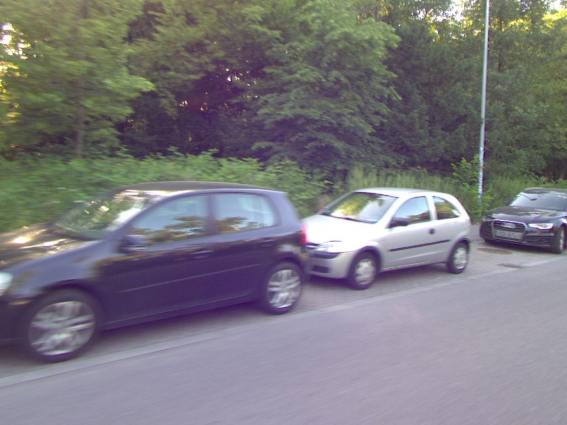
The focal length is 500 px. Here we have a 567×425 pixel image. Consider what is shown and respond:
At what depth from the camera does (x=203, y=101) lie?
25679mm

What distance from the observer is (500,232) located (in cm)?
1231

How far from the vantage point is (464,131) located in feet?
59.4

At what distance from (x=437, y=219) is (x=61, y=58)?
26.9 feet

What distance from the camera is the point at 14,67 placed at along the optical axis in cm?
1049

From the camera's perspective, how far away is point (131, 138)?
21.4 m

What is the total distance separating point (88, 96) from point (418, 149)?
11642 mm

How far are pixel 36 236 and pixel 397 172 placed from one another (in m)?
14.1

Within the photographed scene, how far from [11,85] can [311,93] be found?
29.2 feet

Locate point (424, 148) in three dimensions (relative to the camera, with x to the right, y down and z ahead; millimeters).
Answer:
(5127, -2270, 18321)

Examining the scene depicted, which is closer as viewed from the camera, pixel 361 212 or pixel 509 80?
pixel 361 212

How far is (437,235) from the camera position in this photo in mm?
8488

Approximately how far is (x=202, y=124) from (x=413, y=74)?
965 cm

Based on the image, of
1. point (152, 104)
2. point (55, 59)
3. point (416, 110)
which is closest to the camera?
point (55, 59)

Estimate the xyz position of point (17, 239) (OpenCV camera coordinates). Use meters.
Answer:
(-2.53, 0.24, 4.76)

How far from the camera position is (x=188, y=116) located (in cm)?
2236

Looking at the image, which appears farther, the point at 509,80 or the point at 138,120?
the point at 509,80

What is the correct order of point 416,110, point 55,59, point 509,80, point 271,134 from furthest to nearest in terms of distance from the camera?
point 509,80 > point 271,134 > point 416,110 > point 55,59

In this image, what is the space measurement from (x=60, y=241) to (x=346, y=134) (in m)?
13.2

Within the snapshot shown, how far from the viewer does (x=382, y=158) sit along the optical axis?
16.7 meters

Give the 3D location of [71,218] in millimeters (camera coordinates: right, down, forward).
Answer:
(-2311, 61, 5464)

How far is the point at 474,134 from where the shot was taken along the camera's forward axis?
19079mm

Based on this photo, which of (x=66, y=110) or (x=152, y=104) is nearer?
(x=66, y=110)
